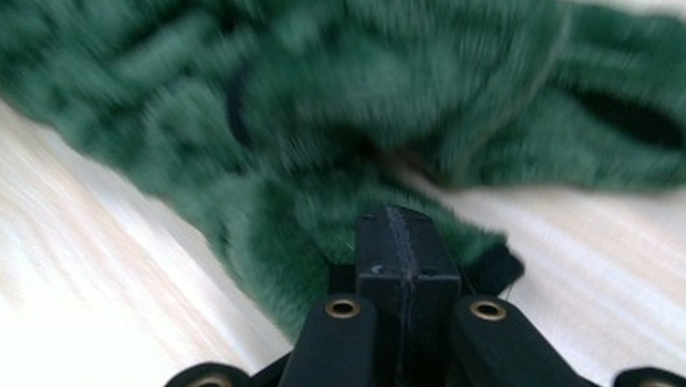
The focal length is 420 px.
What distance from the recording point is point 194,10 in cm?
14.4

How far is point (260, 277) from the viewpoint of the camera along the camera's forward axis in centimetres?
10.3

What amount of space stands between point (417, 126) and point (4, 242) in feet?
0.481

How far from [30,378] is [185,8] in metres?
0.125

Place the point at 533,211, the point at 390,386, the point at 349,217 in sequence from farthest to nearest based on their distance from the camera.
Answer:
1. the point at 533,211
2. the point at 349,217
3. the point at 390,386

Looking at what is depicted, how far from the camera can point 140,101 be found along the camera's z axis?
14.8 centimetres

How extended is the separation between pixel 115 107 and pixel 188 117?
37 mm

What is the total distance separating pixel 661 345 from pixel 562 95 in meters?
0.086

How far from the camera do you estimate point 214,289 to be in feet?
0.449

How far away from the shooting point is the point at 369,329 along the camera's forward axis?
0.064 meters

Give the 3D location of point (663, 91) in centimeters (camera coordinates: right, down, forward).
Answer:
(10.0, -3.2, 13.0)

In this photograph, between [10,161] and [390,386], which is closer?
[390,386]

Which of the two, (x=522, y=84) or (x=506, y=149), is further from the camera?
(x=506, y=149)

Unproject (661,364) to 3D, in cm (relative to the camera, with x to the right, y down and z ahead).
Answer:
(9.4, 5.0, 12.0)

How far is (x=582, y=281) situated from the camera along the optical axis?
0.441 feet

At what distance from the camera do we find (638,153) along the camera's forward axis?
13.7cm

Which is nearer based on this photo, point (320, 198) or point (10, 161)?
point (320, 198)

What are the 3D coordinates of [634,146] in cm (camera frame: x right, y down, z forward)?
(9.8, -1.6, 13.9)

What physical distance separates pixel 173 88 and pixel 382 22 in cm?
8.0

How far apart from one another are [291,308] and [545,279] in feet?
0.285

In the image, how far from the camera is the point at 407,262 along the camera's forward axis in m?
0.079

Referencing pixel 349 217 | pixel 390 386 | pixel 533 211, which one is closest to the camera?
pixel 390 386

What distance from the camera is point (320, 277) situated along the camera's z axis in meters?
0.102
